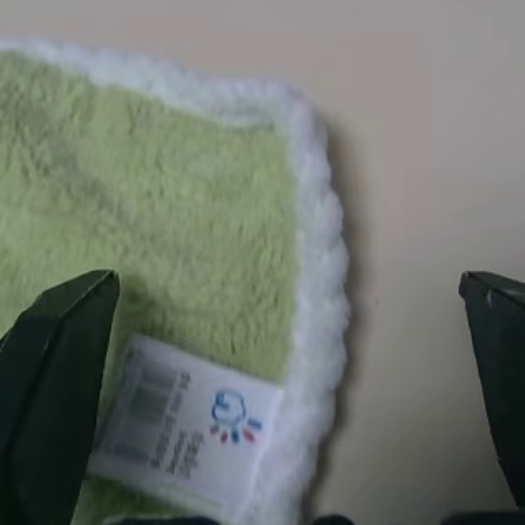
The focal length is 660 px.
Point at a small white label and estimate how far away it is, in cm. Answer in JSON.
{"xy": [186, 424], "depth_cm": 13.1}
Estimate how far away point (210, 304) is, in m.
0.141
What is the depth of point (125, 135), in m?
0.158
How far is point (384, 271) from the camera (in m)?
0.144
